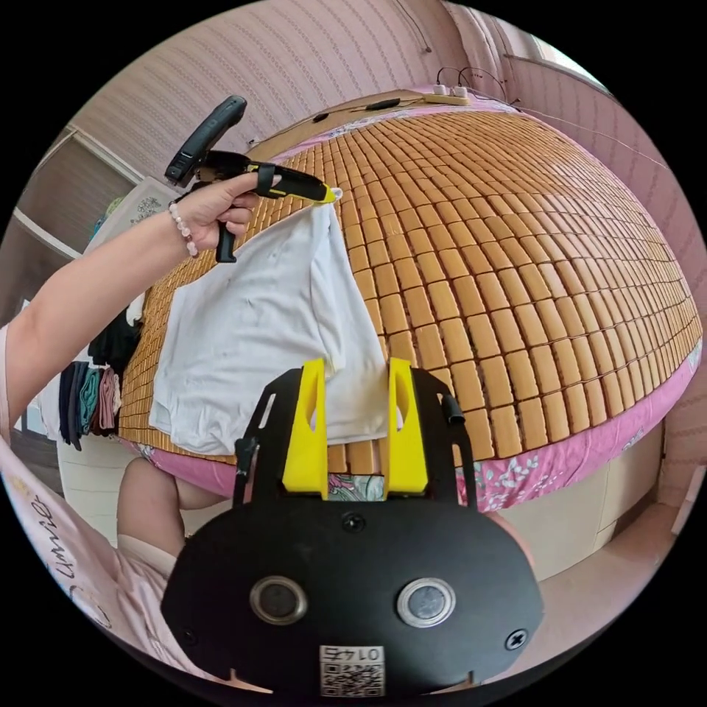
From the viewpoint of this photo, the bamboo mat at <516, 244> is 15.9 cm away.
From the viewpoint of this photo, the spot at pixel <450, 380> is 15.7 cm away.
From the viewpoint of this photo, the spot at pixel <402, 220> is 21.8 cm away.
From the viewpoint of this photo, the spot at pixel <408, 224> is 21.3 cm away.
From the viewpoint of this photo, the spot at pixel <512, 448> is 12.5 cm away.
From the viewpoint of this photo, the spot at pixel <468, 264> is 17.5 cm away.
